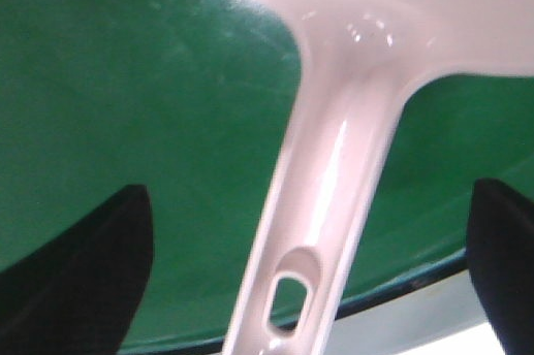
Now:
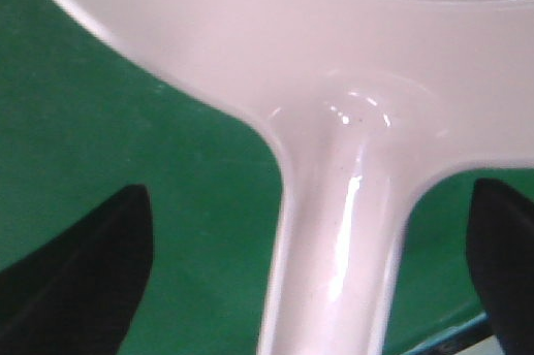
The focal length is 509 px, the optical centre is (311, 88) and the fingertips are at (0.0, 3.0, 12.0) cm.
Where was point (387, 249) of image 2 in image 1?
[377, 146]
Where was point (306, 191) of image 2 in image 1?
[320, 91]
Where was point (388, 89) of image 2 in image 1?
[395, 14]
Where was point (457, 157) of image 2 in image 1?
[442, 63]
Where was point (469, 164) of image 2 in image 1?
[452, 69]
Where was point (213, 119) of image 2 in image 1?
[239, 42]
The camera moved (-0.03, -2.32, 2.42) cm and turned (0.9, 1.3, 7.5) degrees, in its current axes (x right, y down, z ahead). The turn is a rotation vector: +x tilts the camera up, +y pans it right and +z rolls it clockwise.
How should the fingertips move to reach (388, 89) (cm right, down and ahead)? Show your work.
Match in image 1: (395, 14)
Lens distortion: small
Without the rotation = (395, 14) rotated by (-0.9, -1.3, -7.5) degrees = (373, 13)
Shift in y = 13 − 89 = -76 px
Pixels from centre = 13 − 88 = -75 px
Depth = (focal length × move down − pixels from centre × move ahead) ÷ shift = (509 × (-2.32) − (-75) × 2.42) ÷ (-76) = (-1180.88 − (-181.5)) ÷ (-76) = -999.38 ÷ (-76) = 13.1 cm
Right of the camera = (x − centre x) × depth ÷ focal length = (388 − 311) × 13.1 ÷ 509 = 2.0 cm
Down from the camera = (y − centre y) × depth ÷ focal length = (89 − 88) × 13.1 ÷ 509 = 0.0 cm
From the fingertips = (right, down, depth) − fingertips = (2.0, 0.0, 13.1) − (0.0, 3.0, 12.0) = (2.0, -3.0, 1.1) cm
If I closed now, would that point be between the fingertips? no
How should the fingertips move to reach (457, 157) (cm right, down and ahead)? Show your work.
Match in image 1: (442, 63)
Lens distortion: small
Without the rotation = (442, 63) rotated by (-0.9, -1.3, -7.5) degrees = (426, 55)
Shift in y = 55 − 157 = -102 px
Pixels from centre = 55 − 88 = -33 px
Depth = (focal length × move down − pixels from centre × move ahead) ÷ shift = (509 × (-2.32) − (-33) × 2.42) ÷ (-102) = (-1180.88 − (-79.86)) ÷ (-102) = -1101.02 ÷ (-102) = 10.8 cm
Right of the camera = (x − centre x) × depth ÷ focal length = (457 − 311) × 10.8 ÷ 509 = 3.1 cm
Down from the camera = (y − centre y) × depth ÷ focal length = (157 − 88) × 10.8 ÷ 509 = 1.5 cm
From the fingertips = (right, down, depth) − fingertips = (3.1, 1.5, 10.8) − (0.0, 3.0, 12.0) = (3.1, -1.5, -1.2) cm
If I closed now, would that point be between the fingertips? no
